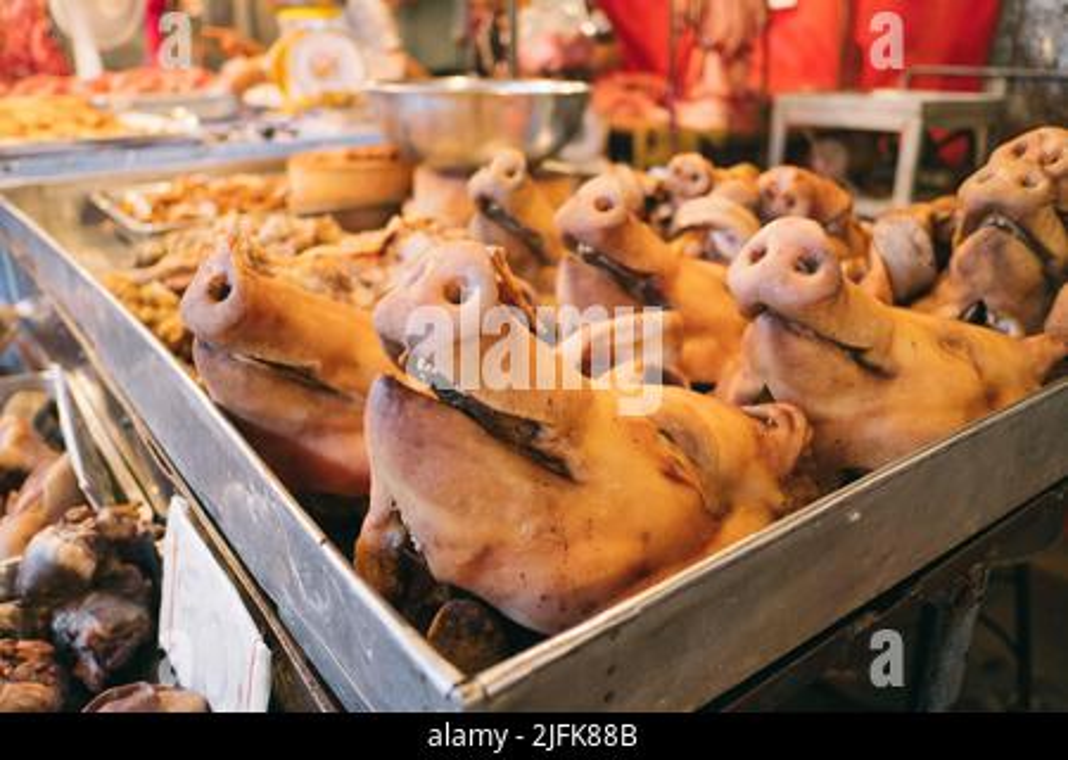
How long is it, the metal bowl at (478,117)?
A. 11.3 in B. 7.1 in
A
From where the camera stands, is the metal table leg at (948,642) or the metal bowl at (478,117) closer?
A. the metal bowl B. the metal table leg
B
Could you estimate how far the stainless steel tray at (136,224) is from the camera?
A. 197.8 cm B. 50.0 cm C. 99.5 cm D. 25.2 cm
A
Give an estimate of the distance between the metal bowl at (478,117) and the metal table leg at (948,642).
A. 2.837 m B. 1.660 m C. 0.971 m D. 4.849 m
C
